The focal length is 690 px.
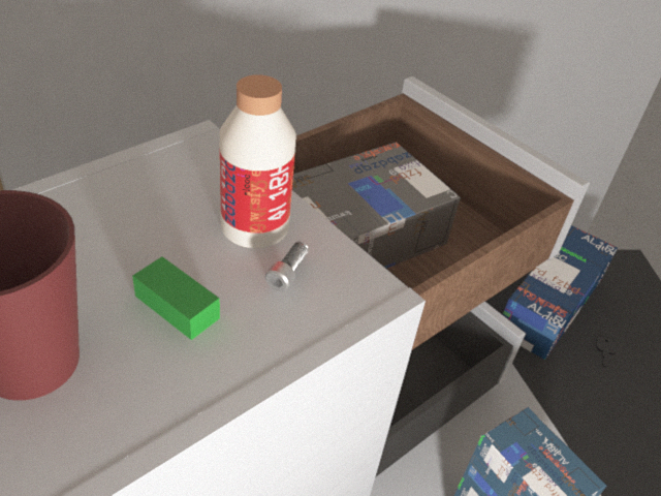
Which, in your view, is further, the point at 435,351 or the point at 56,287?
the point at 435,351

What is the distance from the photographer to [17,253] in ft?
1.32

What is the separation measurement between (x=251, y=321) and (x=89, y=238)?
0.476 feet

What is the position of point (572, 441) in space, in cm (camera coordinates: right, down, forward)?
(28.7, 23.0, 83.1)

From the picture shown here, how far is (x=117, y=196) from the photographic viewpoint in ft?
1.77

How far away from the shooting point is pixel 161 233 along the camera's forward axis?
0.52 m

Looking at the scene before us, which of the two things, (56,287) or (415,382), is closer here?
(56,287)

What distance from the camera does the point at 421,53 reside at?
98.4cm

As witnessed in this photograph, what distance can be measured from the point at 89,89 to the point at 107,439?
0.69 metres

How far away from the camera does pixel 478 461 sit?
2.161ft

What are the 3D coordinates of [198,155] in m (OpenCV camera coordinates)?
(-0.114, -0.080, 0.591)

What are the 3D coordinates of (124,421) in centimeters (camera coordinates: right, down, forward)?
(-12.0, 10.1, 39.6)

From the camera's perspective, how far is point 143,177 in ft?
1.84

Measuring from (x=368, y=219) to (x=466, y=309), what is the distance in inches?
4.78

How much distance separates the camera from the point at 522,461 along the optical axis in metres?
0.62

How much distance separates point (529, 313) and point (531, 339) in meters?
0.04

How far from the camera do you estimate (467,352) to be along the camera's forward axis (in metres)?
0.87

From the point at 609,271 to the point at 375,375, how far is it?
0.67m

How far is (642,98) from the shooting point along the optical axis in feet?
3.58

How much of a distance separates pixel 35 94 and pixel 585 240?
80.6cm
